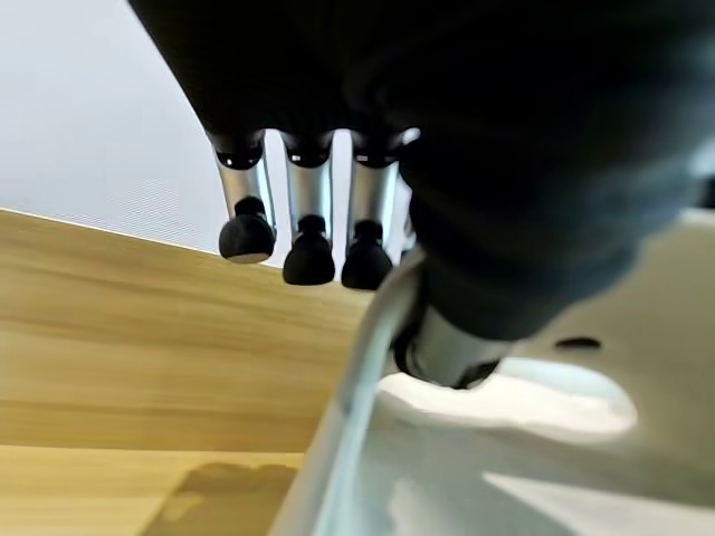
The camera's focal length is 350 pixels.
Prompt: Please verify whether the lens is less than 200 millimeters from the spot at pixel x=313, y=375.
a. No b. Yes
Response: b

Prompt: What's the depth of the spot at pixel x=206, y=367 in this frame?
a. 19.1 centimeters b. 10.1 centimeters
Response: b

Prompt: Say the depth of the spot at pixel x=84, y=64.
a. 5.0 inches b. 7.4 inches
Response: a

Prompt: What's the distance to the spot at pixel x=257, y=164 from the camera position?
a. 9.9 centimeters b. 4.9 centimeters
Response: a

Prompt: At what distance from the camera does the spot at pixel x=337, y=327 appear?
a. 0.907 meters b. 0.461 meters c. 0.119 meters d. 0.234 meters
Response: c

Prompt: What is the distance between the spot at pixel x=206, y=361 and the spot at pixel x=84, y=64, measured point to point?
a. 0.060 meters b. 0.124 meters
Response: b

